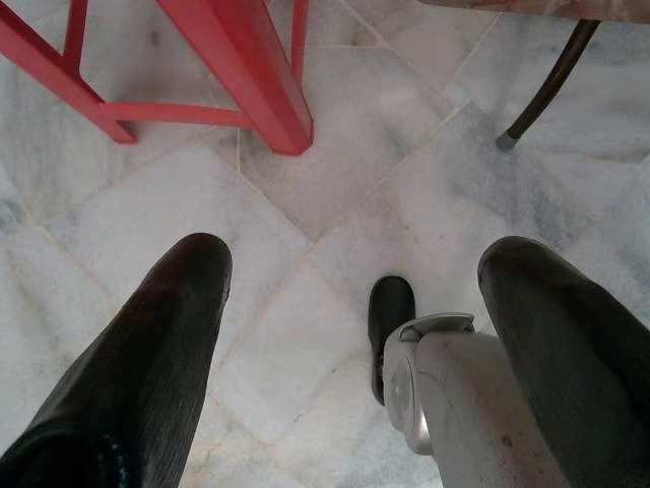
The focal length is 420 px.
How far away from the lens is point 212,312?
87 millimetres

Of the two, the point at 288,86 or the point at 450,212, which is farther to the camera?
the point at 450,212

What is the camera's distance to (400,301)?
50.3cm

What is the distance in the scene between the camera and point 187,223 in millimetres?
658

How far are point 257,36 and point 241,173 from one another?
29.6 centimetres

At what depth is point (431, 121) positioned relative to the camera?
64.1 cm

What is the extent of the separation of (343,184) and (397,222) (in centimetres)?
10.3

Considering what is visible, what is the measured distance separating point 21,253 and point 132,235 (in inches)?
7.57

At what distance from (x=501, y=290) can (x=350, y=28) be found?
0.665 metres

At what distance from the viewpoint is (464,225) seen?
63.2 centimetres

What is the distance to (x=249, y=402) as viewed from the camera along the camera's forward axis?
0.638 meters

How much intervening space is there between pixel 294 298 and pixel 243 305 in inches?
3.19

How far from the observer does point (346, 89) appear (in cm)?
65.2

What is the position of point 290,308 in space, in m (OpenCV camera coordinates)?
(-0.049, 0.102, 0.640)

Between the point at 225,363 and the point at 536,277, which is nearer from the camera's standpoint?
the point at 536,277

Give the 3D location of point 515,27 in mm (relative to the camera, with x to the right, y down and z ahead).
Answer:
(305, -339, 636)

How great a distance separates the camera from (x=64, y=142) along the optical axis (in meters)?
0.679

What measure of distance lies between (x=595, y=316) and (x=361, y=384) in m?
0.595

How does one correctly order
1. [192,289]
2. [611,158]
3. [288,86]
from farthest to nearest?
[611,158] > [288,86] > [192,289]

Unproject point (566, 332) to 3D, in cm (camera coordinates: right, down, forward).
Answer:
(4.3, 1.6, 7.1)

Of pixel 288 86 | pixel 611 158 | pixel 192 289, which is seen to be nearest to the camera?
pixel 192 289

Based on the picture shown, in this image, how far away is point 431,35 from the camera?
0.644 metres
